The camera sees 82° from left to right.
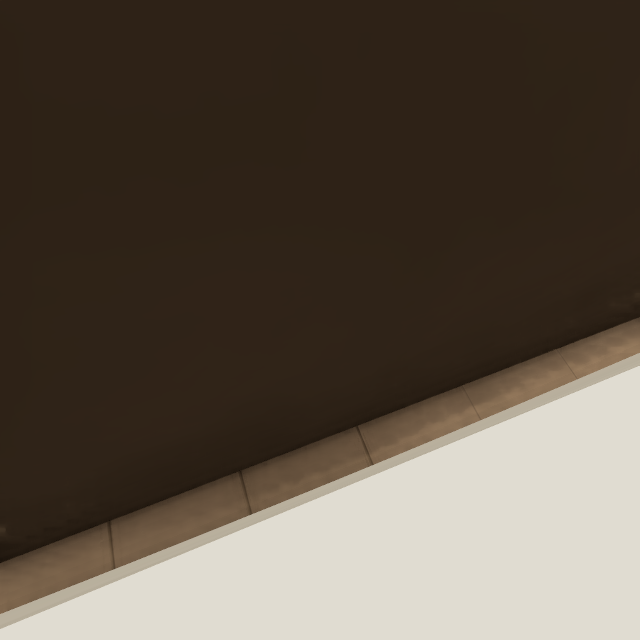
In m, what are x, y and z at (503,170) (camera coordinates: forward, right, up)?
(0.209, 0.104, 0.085)

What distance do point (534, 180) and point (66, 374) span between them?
1.039ft

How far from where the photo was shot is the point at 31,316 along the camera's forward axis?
0.17m

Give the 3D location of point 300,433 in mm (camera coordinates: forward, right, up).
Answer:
(728, -39, -224)

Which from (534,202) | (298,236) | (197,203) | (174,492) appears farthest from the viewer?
(174,492)

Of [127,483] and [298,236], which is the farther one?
[127,483]

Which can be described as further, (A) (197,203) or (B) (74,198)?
(A) (197,203)

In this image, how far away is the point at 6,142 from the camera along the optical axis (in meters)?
0.11

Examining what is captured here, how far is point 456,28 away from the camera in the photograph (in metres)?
0.13

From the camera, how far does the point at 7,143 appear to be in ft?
0.36

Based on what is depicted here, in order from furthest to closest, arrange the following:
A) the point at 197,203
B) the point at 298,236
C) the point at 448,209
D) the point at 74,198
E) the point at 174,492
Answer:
the point at 174,492, the point at 448,209, the point at 298,236, the point at 197,203, the point at 74,198

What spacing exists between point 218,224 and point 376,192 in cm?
8.0

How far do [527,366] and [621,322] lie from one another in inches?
12.26

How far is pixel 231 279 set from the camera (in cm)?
20.6

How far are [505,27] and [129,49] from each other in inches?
5.03

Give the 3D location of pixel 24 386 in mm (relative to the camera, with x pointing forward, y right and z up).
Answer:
(226, -181, -41)

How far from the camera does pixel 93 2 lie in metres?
0.09

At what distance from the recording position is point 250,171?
148 millimetres

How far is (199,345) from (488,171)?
21.3 centimetres

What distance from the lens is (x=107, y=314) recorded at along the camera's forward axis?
194 mm

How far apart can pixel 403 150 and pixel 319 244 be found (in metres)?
0.07

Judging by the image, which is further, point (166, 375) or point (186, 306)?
point (166, 375)

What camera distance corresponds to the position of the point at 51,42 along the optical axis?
93 millimetres
